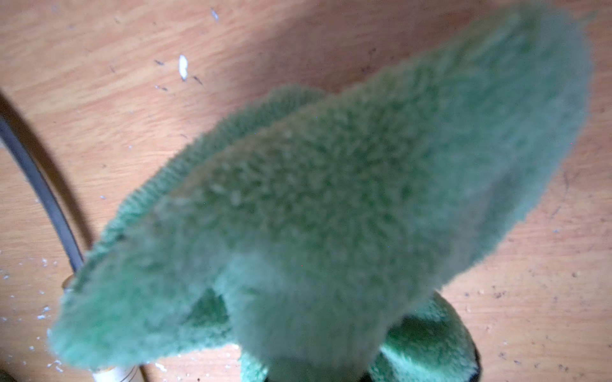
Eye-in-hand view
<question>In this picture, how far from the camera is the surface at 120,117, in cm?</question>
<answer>10.7 cm</answer>
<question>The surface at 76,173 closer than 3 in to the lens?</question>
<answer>nope</answer>
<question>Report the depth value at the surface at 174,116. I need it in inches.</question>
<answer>4.0 in</answer>
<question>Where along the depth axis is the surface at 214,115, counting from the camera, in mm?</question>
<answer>99 mm</answer>
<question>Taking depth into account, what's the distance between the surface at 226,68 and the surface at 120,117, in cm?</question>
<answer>6.4 cm</answer>
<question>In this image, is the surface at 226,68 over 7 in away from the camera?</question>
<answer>nope</answer>
